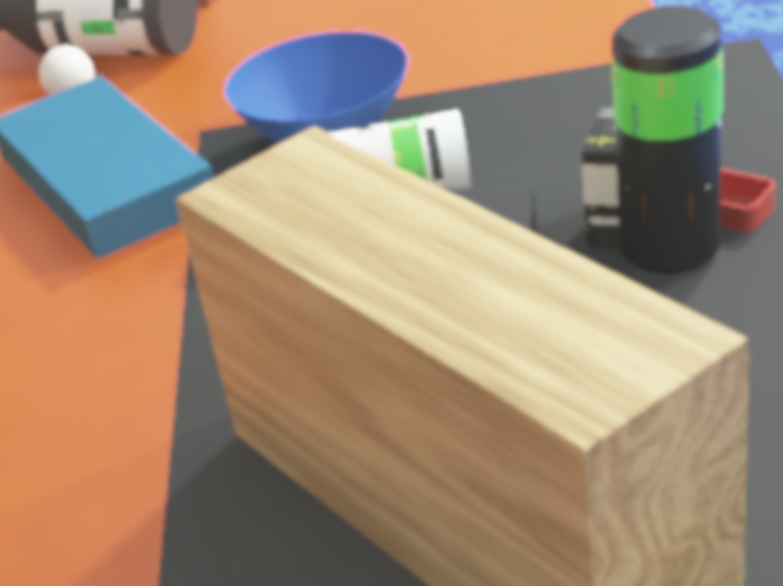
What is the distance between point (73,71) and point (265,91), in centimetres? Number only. 16.7
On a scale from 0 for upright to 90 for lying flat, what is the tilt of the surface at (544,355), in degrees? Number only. 90
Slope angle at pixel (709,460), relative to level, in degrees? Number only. 90
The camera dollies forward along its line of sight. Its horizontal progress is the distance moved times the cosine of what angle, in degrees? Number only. 35
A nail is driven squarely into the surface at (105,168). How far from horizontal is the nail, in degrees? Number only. 90
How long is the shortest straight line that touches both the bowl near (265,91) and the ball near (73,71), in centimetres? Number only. 15.4
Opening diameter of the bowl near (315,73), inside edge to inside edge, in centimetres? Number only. 11.8
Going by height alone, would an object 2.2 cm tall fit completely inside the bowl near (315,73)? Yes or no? Yes.
